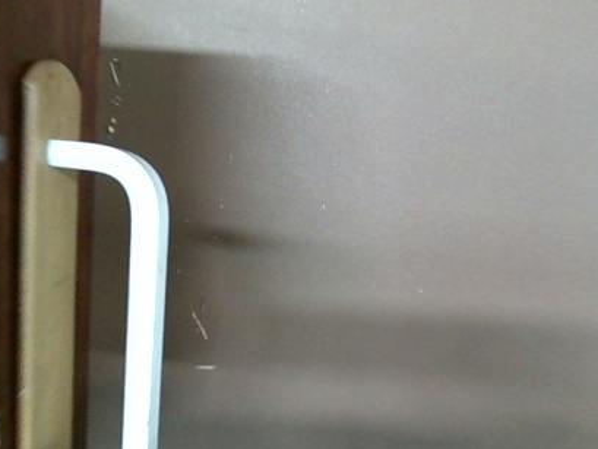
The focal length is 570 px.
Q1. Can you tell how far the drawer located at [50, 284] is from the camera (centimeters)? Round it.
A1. 15

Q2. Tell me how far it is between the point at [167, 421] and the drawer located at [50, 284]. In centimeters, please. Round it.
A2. 20

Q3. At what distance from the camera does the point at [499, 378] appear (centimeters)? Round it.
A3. 30

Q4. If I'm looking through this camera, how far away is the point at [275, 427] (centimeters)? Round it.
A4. 32

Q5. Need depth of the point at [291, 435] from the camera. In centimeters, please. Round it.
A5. 32

